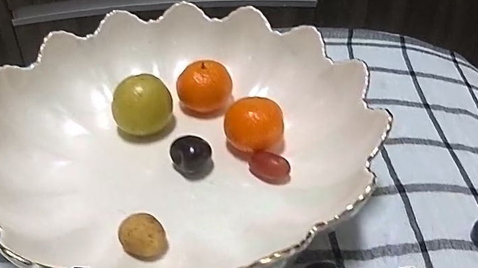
Which image half, left or right, should the arm drop a lid in so it is on the other side from the tan longan? Return JSON.
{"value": "right"}
If the red tomato at pixel (270,166) is tapped gently on its left side as the camera sees it, so it shifts a bit, are the tan longan and the red tomato at pixel (270,166) closer together or further apart afterwards? Return JSON.
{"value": "further apart"}
Which way do you tap the green fruit at pixel (143,105), right or left in this view, to close the gap between it and the red tomato at pixel (270,166)? Return JSON.
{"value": "right"}
If you crop this photo a little at a time from the top edge, which of the green fruit at pixel (143,105) or the red tomato at pixel (270,166) gets cut off first? Return JSON.
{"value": "the green fruit"}
